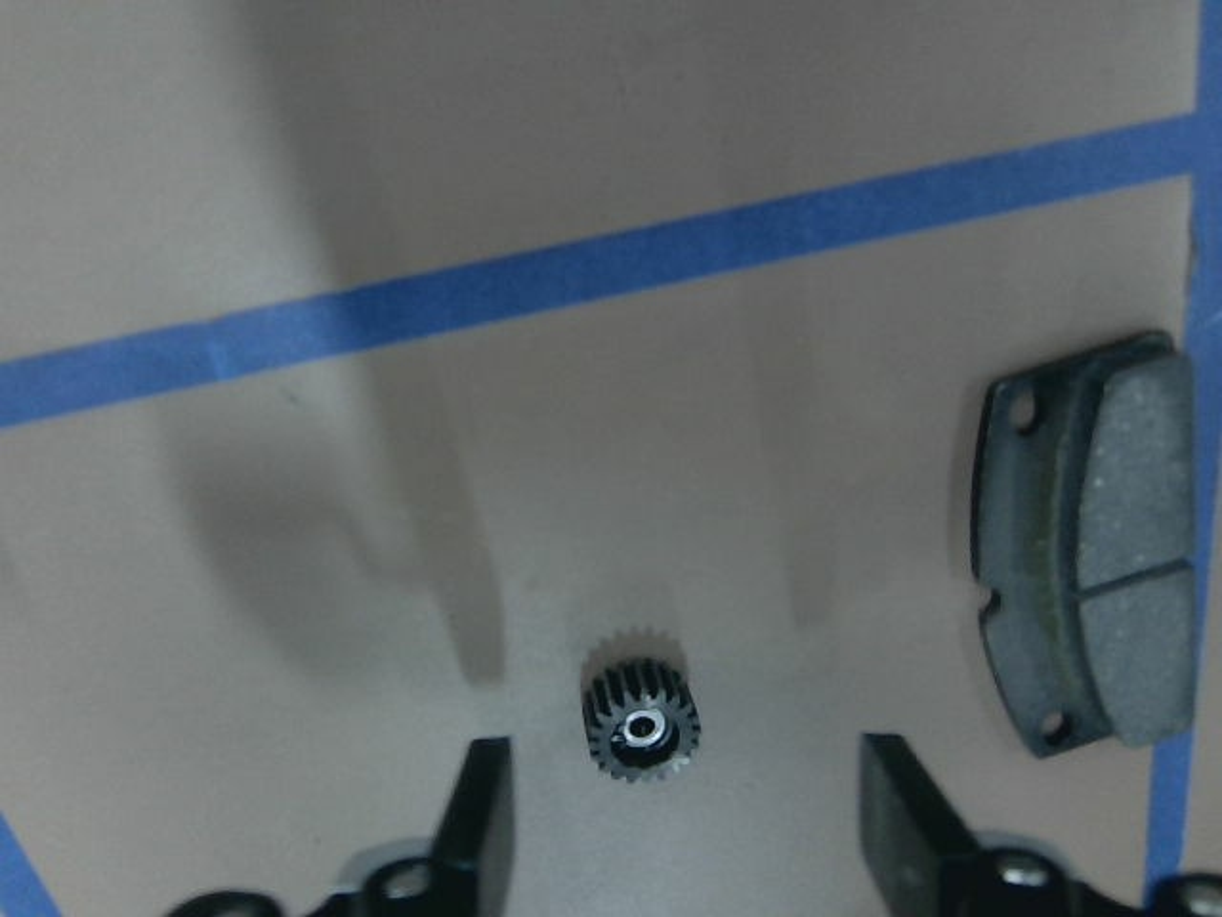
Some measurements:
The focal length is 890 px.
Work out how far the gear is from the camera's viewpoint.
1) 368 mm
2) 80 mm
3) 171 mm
3)
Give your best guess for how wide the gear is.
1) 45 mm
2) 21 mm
2)
